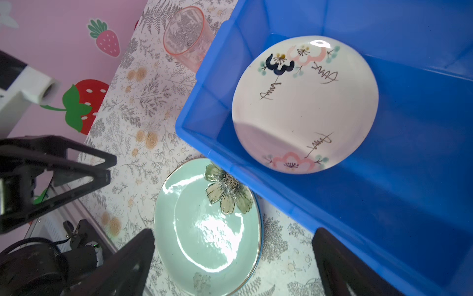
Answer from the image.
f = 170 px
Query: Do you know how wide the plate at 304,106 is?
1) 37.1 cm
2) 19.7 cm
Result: 2
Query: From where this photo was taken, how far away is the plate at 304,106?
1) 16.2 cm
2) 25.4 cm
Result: 2
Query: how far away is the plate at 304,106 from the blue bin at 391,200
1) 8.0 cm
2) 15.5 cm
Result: 2
